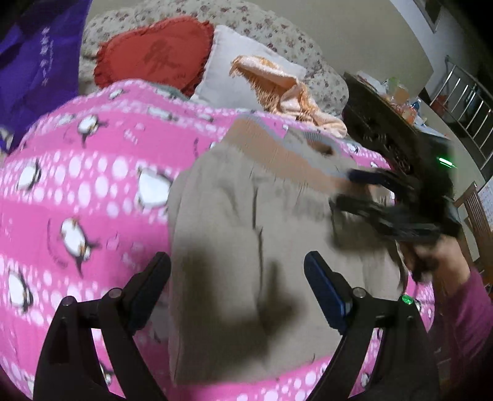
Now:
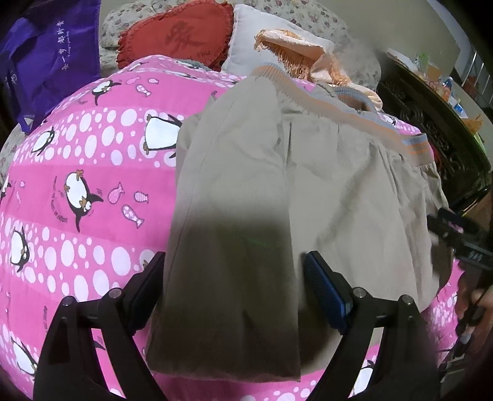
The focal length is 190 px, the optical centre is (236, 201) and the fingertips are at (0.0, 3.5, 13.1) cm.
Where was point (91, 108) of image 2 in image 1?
[80, 150]
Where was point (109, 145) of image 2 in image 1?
[104, 197]
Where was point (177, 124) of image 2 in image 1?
[167, 180]
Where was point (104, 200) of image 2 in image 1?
[103, 248]
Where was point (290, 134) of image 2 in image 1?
[255, 200]
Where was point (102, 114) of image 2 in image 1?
[92, 161]
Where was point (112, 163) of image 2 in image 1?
[109, 216]
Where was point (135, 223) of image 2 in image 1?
[135, 270]
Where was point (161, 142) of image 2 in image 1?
[154, 197]
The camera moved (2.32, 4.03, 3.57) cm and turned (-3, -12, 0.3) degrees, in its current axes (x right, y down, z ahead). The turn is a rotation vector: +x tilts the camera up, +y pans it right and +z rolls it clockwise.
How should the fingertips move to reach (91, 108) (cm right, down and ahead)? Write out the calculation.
Match in image 1: (80, 150)
Lens distortion: too large to triangulate
Depth by eye ≈ 14.9 cm
Right of the camera ≈ -16.4 cm
Down from the camera ≈ -10.6 cm
From the fingertips = (right, down, depth) - fingertips = (-16.4, -10.6, 14.9) - (0.0, 3.5, 13.1) = (-16.4, -14.1, 1.8) cm
Would closing now pinch that exact spot? no
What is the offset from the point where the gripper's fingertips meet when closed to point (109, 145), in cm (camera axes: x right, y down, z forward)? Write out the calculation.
Match in image 1: (104, 197)
Lens distortion: large, but it mostly cancels out here
Corrected for the turn = (104, 197) rotated by (3, 12, -0.3) degrees = (156, 188)
Parallax in x = 156 - 109 = 47 px
Pixels from centre = 156 - 236 = -80 px
Depth = (focal length × move right - pixels from centre × move ahead) / parallax = (190 × 2.32 - (-80) × 3.57) / 47 = (440.8 - (-285.6)) / 47 = 726.4 / 47 = 15.5 cm
Right of the camera ≈ -12.9 cm
Down from the camera ≈ -5.7 cm
From the fingertips = (right, down, depth) - fingertips = (-12.9, -5.7, 15.5) - (0.0, 3.5, 13.1) = (-12.9, -9.2, 2.4) cm
Would closing now pinch that exact spot? no
